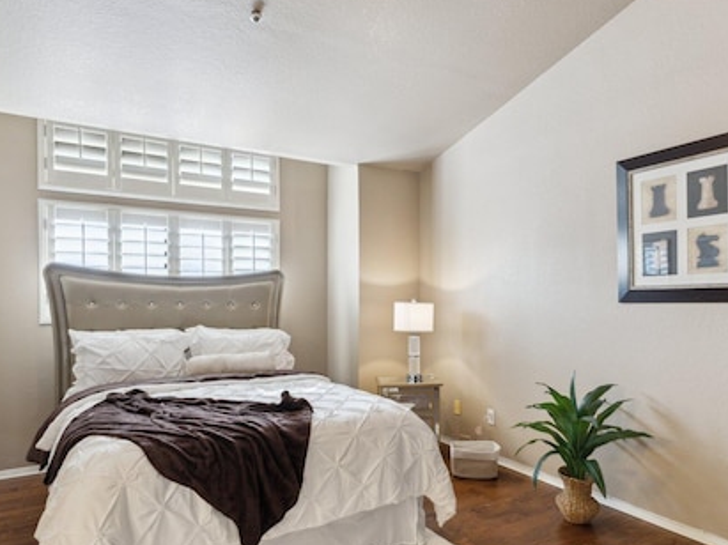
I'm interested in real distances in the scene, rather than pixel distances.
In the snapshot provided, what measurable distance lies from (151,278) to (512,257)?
293 cm

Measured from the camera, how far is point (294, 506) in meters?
2.09

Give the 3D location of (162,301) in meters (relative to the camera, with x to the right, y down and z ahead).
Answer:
(-1.68, 0.25, 4.14)

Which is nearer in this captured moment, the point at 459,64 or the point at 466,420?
the point at 459,64

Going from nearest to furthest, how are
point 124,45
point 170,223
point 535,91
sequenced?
point 124,45 → point 535,91 → point 170,223

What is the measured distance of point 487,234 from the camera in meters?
3.93

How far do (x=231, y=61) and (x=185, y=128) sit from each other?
1007mm

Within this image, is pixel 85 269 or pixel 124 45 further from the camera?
pixel 85 269

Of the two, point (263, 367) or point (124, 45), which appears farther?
point (263, 367)

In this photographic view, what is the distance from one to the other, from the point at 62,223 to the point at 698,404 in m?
4.49

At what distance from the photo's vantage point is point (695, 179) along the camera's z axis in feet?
8.49

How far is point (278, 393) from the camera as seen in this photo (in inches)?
117

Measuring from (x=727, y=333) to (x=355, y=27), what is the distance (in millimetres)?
2591

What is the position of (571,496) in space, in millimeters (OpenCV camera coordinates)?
(1180, 1276, 2704)

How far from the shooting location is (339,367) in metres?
4.79

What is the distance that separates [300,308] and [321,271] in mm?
438

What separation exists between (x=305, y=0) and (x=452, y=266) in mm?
2430

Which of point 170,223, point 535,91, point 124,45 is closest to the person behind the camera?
point 124,45

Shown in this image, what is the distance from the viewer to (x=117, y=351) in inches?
140

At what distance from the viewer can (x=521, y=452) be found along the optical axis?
3.58 meters

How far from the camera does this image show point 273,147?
14.0ft

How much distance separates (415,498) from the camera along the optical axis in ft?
8.12

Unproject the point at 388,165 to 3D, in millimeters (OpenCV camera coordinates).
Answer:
(240, -997, 4668)
